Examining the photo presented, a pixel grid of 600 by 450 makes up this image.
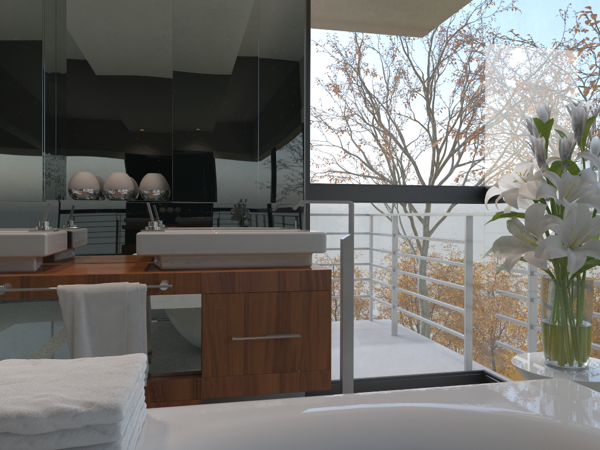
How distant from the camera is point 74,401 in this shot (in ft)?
2.63

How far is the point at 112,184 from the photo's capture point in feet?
7.74

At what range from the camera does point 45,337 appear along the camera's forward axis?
1.89m

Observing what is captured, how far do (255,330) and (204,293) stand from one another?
0.81 ft

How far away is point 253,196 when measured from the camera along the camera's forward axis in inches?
96.5

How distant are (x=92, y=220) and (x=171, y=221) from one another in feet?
1.12

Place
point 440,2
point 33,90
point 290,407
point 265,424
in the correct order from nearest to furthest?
point 265,424 → point 290,407 → point 33,90 → point 440,2

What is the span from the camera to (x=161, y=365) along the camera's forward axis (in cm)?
198

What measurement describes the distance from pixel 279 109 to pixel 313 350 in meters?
1.14

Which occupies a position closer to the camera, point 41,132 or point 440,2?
point 41,132

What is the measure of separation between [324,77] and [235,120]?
2.87 meters

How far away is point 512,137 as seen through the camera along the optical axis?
1498 centimetres

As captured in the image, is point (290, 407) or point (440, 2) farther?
point (440, 2)

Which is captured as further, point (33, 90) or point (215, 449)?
point (33, 90)

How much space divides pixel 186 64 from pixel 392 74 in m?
3.29

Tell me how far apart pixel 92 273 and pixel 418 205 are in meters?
3.87

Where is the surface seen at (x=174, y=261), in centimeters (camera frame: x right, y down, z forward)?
(-49, 16, 204)

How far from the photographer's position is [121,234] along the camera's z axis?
2.34m

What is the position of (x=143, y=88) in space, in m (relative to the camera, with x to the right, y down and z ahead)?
(-0.77, -0.65, 2.57)

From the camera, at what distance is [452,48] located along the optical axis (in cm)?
2236

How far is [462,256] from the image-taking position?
5211 millimetres

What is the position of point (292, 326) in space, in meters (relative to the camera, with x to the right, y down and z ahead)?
(-0.03, 0.42, 2.04)

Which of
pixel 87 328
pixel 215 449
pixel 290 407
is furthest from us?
pixel 87 328
